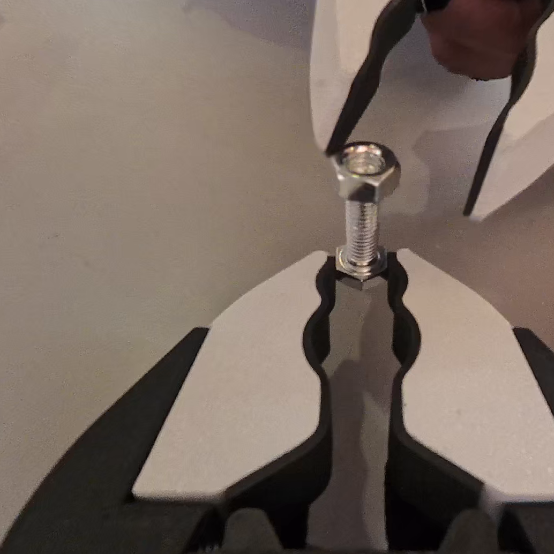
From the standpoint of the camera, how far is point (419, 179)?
22.8 cm

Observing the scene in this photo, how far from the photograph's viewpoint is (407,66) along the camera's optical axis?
0.279 m

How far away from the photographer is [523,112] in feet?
0.292

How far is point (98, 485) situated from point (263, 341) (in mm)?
37

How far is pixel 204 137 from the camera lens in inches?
9.62

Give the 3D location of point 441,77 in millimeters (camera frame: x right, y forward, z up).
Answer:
(111, 274, 134)

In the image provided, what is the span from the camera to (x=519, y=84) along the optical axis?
0.091 metres

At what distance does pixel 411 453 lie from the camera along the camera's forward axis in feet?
0.215

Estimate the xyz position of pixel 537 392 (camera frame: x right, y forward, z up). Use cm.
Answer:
(4.7, 7.0, -2.1)

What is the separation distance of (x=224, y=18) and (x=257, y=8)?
26 millimetres

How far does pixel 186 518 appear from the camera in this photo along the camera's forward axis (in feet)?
0.206

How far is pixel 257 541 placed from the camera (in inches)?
2.26

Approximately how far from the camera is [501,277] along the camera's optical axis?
196 mm

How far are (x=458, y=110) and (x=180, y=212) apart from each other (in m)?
0.180

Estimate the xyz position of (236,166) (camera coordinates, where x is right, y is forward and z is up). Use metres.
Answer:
(-0.017, 0.234, 0.057)
